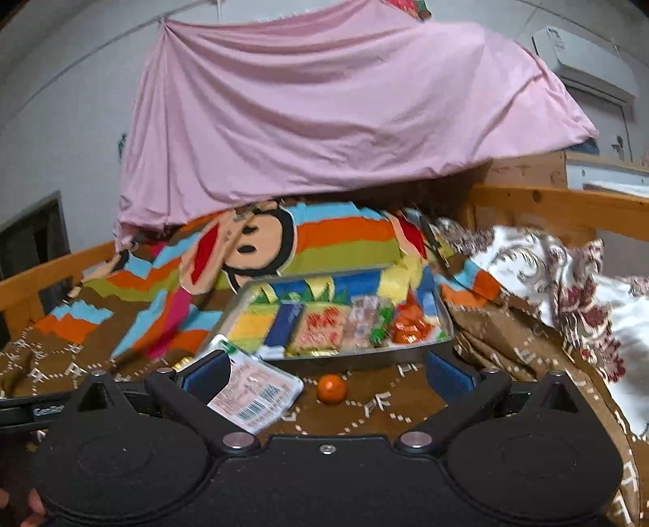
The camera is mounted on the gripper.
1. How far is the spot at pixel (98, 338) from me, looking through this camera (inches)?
16.2 in.
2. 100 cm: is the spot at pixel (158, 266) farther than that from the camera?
No.
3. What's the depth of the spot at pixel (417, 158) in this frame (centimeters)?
71.8 cm.
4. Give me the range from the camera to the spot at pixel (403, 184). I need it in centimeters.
92.0 cm.
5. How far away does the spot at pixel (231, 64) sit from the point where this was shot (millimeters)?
816 mm.
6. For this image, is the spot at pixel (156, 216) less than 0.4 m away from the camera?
No.
